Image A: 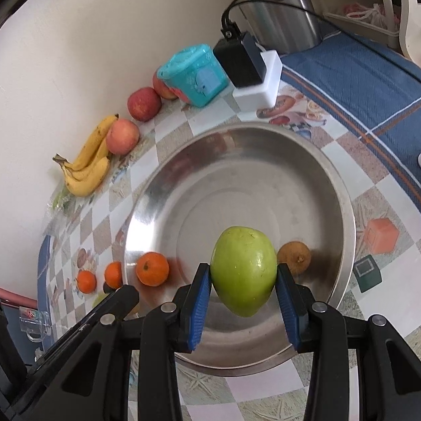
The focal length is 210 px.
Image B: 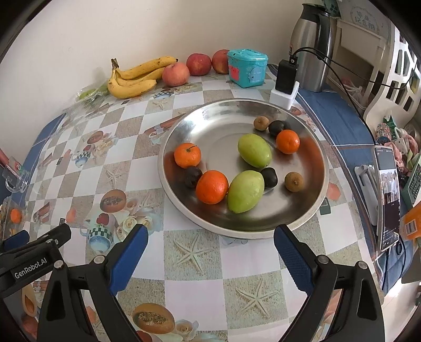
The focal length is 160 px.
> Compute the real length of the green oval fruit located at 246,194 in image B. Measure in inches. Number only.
2.1
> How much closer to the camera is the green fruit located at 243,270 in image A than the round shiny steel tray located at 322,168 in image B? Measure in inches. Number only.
2.9
